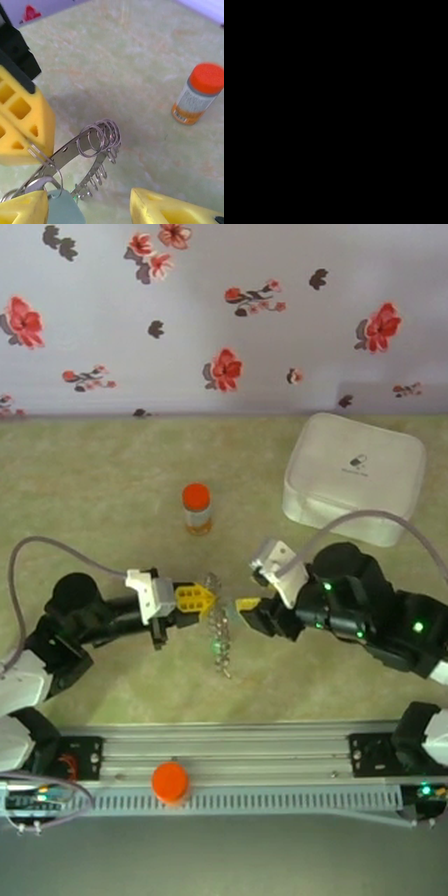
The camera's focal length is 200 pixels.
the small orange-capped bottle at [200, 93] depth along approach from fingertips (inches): 8.8
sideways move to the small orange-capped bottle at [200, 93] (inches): 6.9 right
